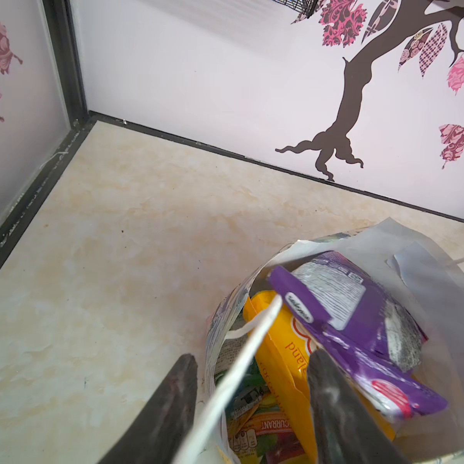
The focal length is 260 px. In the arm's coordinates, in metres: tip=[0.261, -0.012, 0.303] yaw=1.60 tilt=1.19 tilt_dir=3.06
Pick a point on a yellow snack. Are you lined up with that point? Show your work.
Yellow snack: at (277, 333)
Where the gripper would land if lowered straight down: (179, 433)
Error right in the image ≈ 0.050 m
Error up in the image ≈ 0.047 m
Image right, in the arm's axes = (cos(yaw), sin(yaw)) = (cos(1.60), sin(1.60)) = (-0.029, 1.000)
Image up, in the arm's axes = (-sin(yaw), cos(yaw)) = (-1.000, -0.029)
Move = error right * image right + error up * image up = 0.050 * (-0.029, 1.000) + 0.047 * (-1.000, -0.029) = (-0.048, 0.049) m
New position = tip + move = (0.261, -0.012) + (-0.048, 0.049) = (0.213, 0.037) m
Distance to move = sqrt((-0.048)^2 + 0.049^2) = 0.069 m
Lined up (within 0.02 m)? 0.069 >= 0.02, so no
